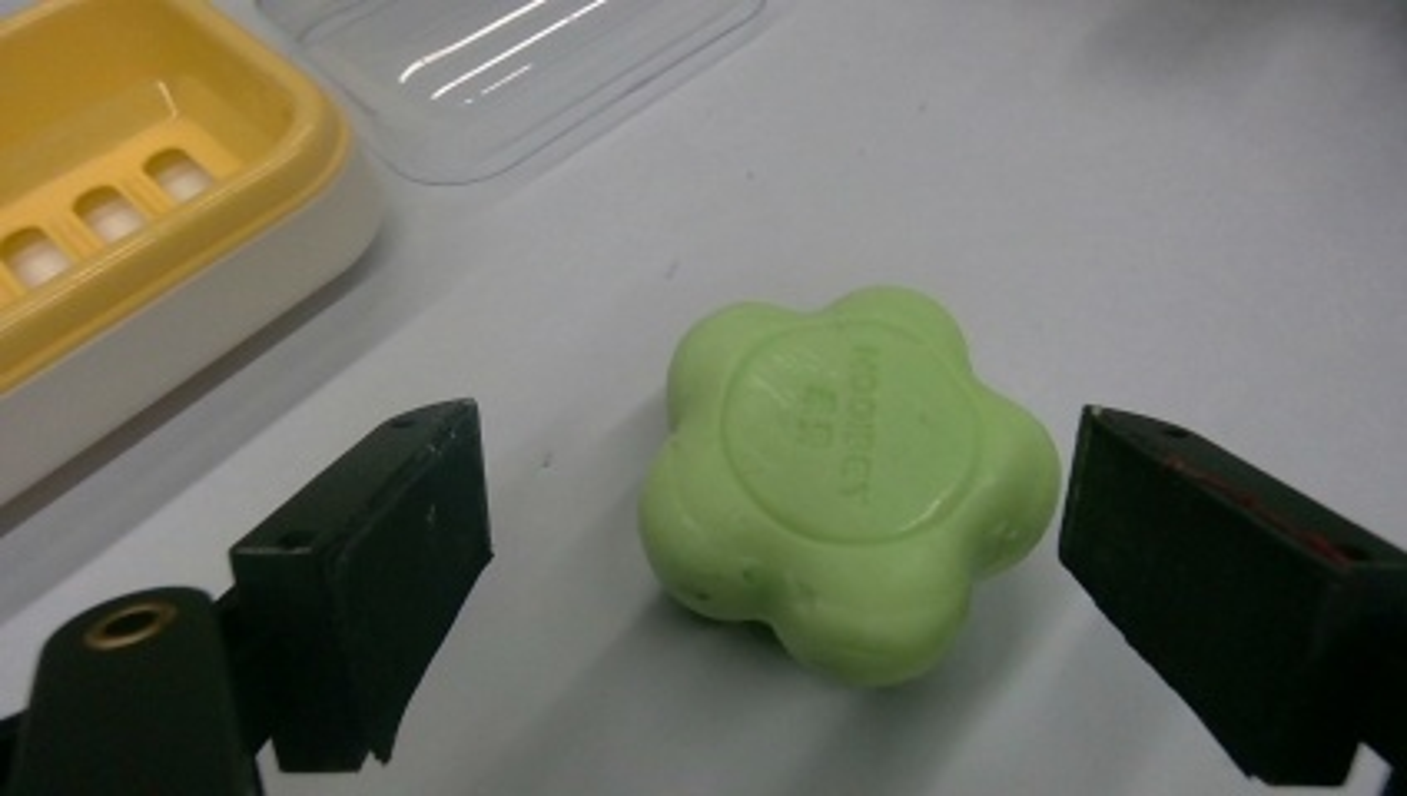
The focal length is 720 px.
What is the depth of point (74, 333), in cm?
12.2
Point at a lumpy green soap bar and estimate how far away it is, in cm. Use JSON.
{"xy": [851, 489], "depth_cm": 10.0}
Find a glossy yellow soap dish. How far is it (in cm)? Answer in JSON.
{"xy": [204, 124], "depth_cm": 17.8}
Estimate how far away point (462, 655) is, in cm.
12.5
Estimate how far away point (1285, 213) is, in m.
0.17
